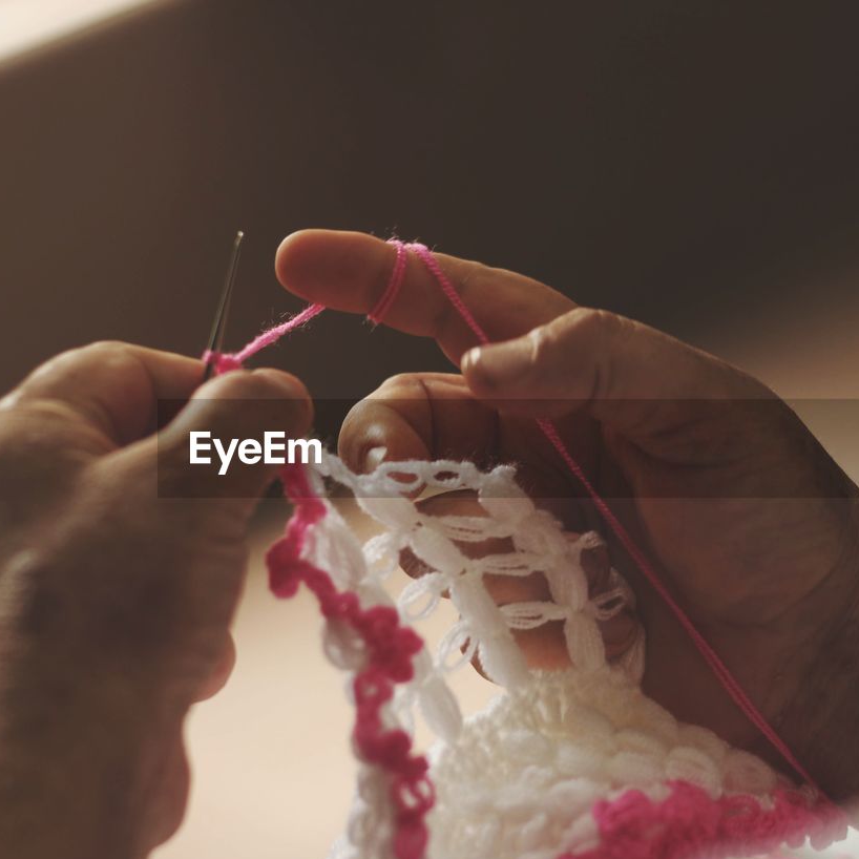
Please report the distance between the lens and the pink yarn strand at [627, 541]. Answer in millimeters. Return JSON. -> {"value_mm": 484}
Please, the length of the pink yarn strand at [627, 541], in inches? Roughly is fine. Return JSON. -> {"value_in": 7}
